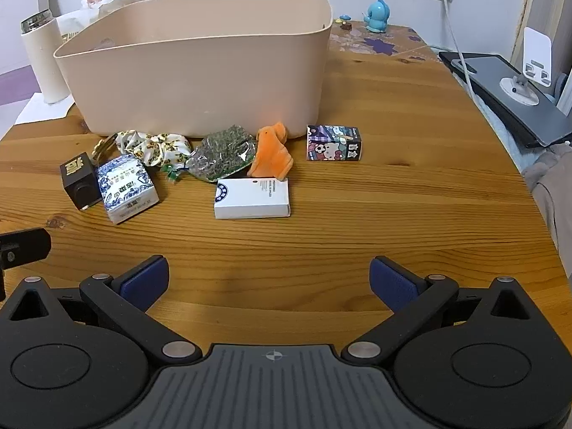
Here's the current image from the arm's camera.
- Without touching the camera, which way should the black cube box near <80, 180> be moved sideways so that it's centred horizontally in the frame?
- right
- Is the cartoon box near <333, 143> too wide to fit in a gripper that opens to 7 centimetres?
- nope
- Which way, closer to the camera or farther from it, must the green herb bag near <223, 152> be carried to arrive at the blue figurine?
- farther
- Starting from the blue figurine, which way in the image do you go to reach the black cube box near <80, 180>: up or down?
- down
